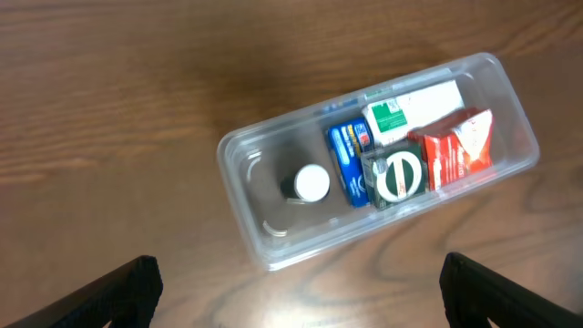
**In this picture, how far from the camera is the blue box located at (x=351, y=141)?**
about 35.8 cm

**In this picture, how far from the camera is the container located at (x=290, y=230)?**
about 36.9 cm

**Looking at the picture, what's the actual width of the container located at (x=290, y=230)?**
about 14.8 cm

